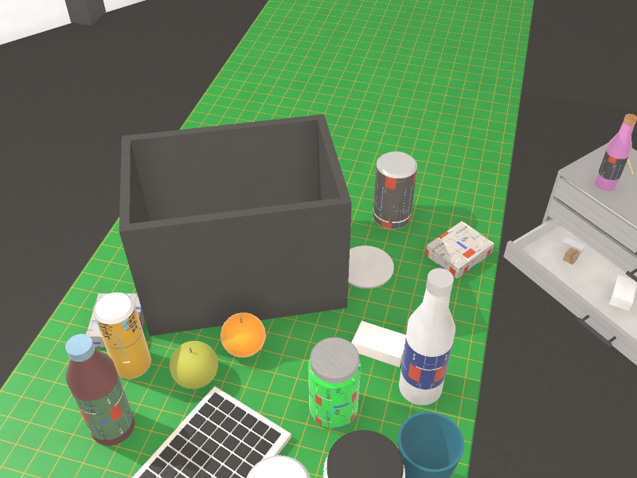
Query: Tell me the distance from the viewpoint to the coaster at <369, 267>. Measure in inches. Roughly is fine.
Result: 45 in.
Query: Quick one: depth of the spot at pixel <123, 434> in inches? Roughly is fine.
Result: 36 in.
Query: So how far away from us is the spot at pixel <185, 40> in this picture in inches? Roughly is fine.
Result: 132 in.
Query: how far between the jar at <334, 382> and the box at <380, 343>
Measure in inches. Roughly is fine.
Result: 6 in.
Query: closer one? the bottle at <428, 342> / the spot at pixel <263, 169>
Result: The bottle at <428, 342>.
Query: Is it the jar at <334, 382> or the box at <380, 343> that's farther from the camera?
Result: The box.
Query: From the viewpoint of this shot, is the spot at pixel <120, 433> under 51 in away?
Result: Yes.
